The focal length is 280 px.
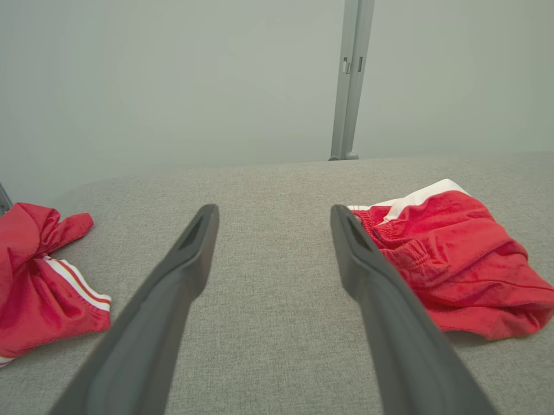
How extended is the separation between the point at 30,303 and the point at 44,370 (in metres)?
0.053

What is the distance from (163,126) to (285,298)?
621 millimetres

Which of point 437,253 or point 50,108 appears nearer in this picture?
point 437,253

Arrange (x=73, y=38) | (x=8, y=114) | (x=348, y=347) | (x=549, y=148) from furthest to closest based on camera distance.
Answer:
(x=549, y=148), (x=8, y=114), (x=73, y=38), (x=348, y=347)

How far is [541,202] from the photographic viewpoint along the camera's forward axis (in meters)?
0.384

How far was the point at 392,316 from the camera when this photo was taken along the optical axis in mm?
68

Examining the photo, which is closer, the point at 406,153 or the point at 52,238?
the point at 52,238

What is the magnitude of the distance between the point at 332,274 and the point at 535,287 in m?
0.161

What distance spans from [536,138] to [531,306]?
92.2 centimetres

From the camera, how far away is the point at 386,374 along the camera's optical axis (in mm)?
65

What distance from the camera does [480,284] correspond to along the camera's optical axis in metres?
0.223

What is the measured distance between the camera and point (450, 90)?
757mm

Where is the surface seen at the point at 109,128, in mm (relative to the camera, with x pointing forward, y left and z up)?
(699, 431, 203)

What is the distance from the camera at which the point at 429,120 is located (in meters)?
0.800

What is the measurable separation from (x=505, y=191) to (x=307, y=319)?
36.3 centimetres

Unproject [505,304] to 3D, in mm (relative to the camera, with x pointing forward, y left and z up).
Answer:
(223, -178, -75)

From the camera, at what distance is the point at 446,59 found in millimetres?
712

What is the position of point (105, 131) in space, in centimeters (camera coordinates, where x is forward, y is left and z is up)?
(70.1, 44.3, 19.8)

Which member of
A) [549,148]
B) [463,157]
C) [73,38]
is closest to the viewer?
[463,157]

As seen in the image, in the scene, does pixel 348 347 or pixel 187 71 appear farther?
pixel 187 71

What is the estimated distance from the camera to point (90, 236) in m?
0.330

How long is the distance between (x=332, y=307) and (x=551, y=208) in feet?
1.141

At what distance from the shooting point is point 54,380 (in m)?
0.201
